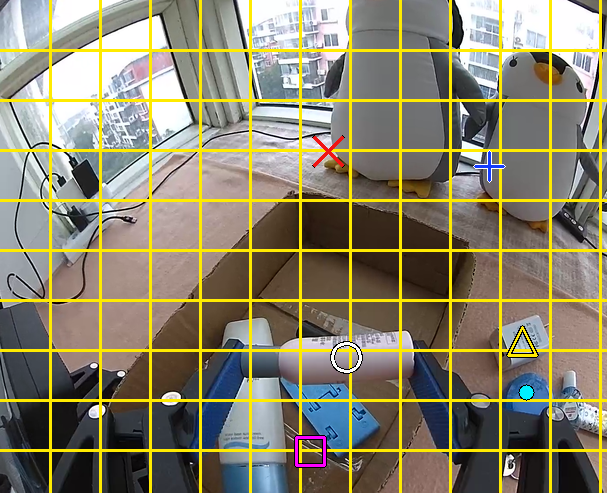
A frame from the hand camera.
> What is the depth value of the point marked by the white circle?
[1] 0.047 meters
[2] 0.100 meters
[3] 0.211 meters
2
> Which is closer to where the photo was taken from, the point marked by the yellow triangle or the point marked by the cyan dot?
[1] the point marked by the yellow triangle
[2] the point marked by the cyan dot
2
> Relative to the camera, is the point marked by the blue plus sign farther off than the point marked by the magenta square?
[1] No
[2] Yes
2
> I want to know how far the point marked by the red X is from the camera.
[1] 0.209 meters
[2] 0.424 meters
2
